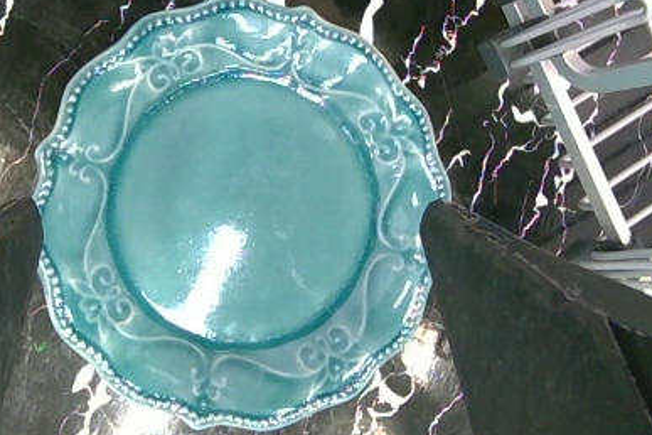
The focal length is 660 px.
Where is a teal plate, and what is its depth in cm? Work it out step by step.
Pixel: (240, 209)
Edge pixels: (192, 423), (276, 7)
Apparent span = √((276 - 192)² + (423 - 7)²) = 424 px
True span ≈ 20.1 cm
Depth = focal length × true span / apparent span = 660 × 20.1 / 424 = 31.3 cm
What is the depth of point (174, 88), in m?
0.319
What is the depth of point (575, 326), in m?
0.085
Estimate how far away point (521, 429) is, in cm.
10.1
